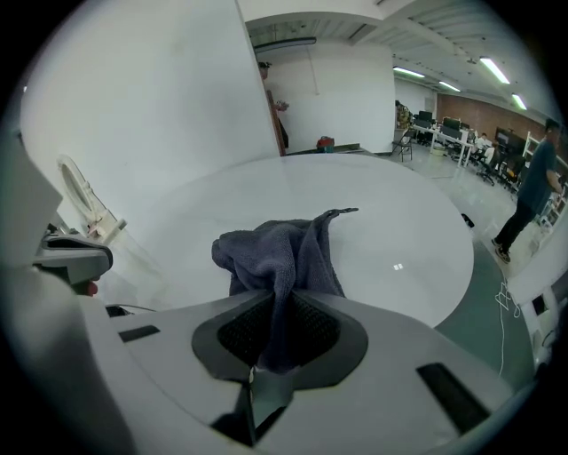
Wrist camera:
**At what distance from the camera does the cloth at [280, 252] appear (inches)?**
4.4 inches

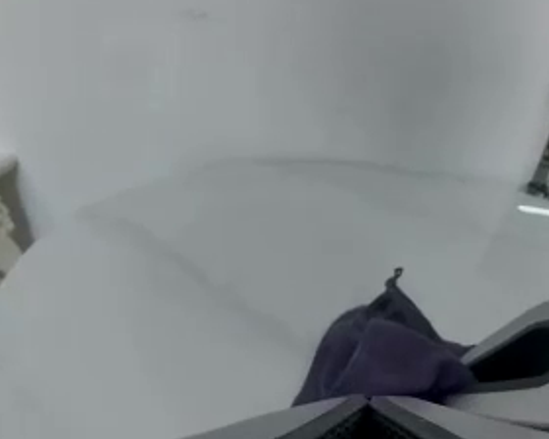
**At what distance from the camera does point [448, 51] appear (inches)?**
19.4 inches

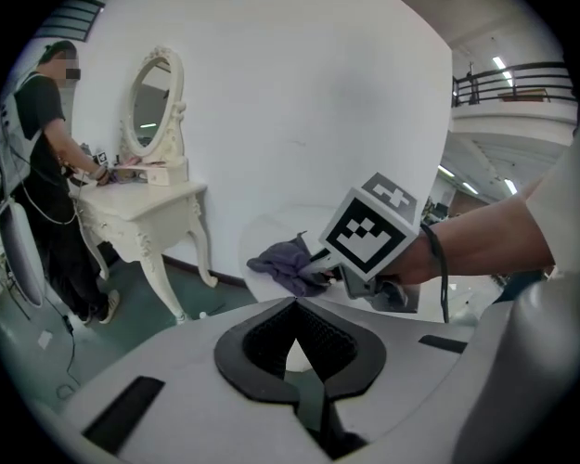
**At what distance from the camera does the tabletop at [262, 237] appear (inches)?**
13.8 inches

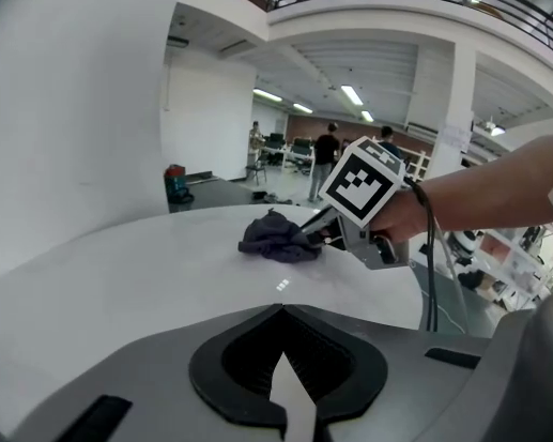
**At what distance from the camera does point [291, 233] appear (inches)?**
10.8 inches

